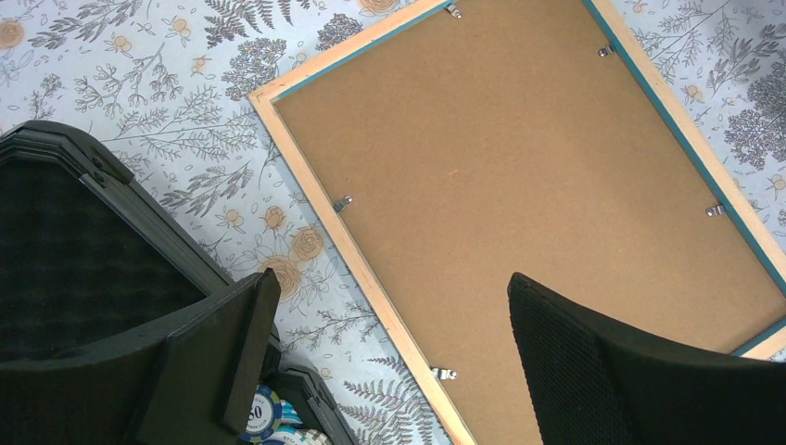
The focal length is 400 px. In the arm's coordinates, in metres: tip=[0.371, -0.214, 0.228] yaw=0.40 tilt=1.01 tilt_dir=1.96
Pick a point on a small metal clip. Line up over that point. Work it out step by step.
Small metal clip: pixel (345, 201)
Going straight down, the gripper lands at: (385, 279)
Gap right in the image ~ -0.036 m
Gap up in the image ~ 0.068 m
Image right, in the arm's axes = (cos(yaw), sin(yaw)) = (cos(0.40), sin(0.40)) = (0.921, 0.389)
Image up, in the arm's axes = (-sin(yaw), cos(yaw)) = (-0.389, 0.921)
Move = gap right * image right + gap up * image up = -0.036 * (0.921, 0.389) + 0.068 * (-0.389, 0.921) = (-0.060, 0.049) m
Goal = tip + move = (0.371, -0.214) + (-0.060, 0.049) = (0.311, -0.165) m
Distance to move = sqrt((-0.060)**2 + 0.049**2) = 0.077 m
Lined up before the move (within 0.02 m)? 0.077 >= 0.02, so no
